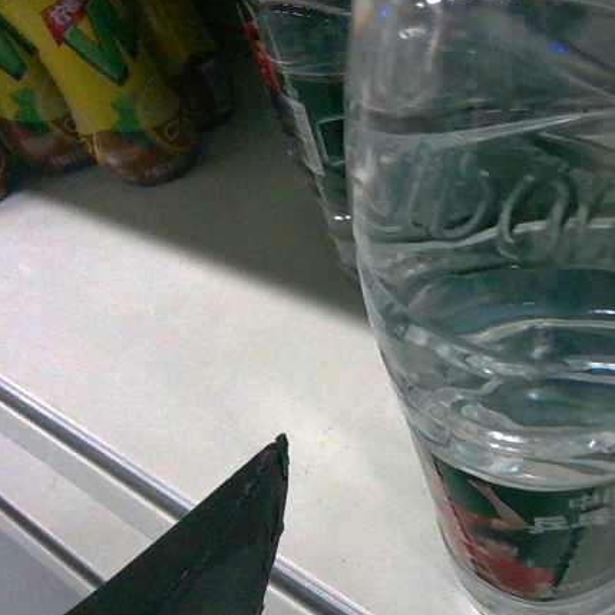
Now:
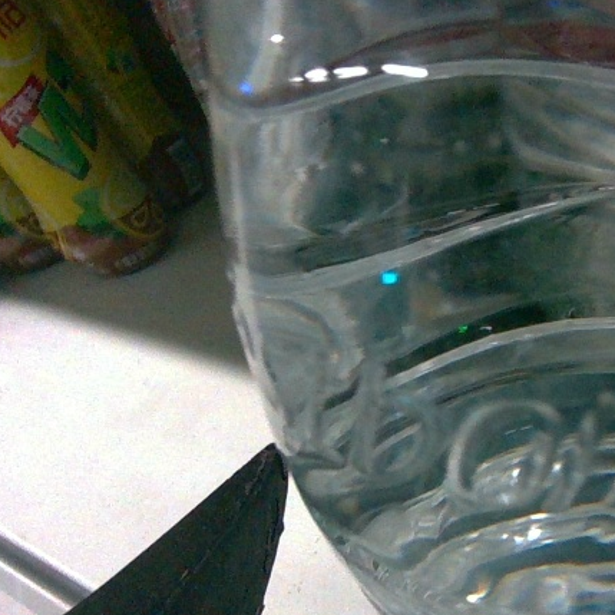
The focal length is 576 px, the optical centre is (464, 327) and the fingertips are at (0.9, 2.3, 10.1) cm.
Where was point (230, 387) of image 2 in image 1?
[248, 296]
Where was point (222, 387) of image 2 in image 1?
[242, 295]
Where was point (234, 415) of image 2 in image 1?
[254, 319]
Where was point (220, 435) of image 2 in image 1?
[241, 334]
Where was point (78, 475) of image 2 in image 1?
[108, 358]
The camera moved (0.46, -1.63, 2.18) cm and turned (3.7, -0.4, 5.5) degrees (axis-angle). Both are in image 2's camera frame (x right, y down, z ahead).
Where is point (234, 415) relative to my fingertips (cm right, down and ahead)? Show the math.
Match in image 1: (254, 319)
Lens distortion: small
With the camera's turn undone = (254, 319) rotated by (-3.7, 0.4, -5.5) degrees = (260, 376)
Parallax in y = 376 - 415 = -39 px
Pixels from centre = 376 - 327 = 49 px
Depth = (focal length * move down - pixels from centre * move ahead) / parallax = (576 * (-1.63) - 49 * 2.18) / (-39) = (-938.88 - 106.82) / (-39) = -1045.7 / (-39) = 26.8 cm
Right of the camera = (x - centre x) * depth / focal length = (234 - 464) * 26.8 / 576 = -10.7 cm
Down from the camera = (y - centre y) * depth / focal length = (415 - 327) * 26.8 / 576 = 4.1 cm
From the fingertips = (right, down, depth) - fingertips = (-10.7, 4.1, 26.8) - (0.9, 2.3, 10.1) = (-11.6, 1.8, 16.7) cm
Between the fingers? no
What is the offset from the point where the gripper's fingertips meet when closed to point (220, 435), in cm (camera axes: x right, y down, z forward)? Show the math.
Match in image 1: (241, 334)
Lens distortion: small
With the camera's turn undone = (241, 334) rotated by (-3.7, 0.4, -5.5) degrees = (248, 392)
Parallax in y = 392 - 435 = -43 px
Pixels from centre = 392 - 327 = 65 px
Depth = (focal length * move down - pixels from centre * move ahead) / parallax = (576 * (-1.63) - 65 * 2.18) / (-43) = (-938.88 - 141.7) / (-43) = -1080.58 / (-43) = 25.1 cm
Right of the camera = (x - centre x) * depth / focal length = (220 - 464) * 25.1 / 576 = -10.6 cm
Down from the camera = (y - centre y) * depth / focal length = (435 - 327) * 25.1 / 576 = 4.7 cm
From the fingertips = (right, down, depth) - fingertips = (-10.6, 4.7, 25.1) - (0.9, 2.3, 10.1) = (-11.5, 2.4, 15.0) cm
Between the fingers? no
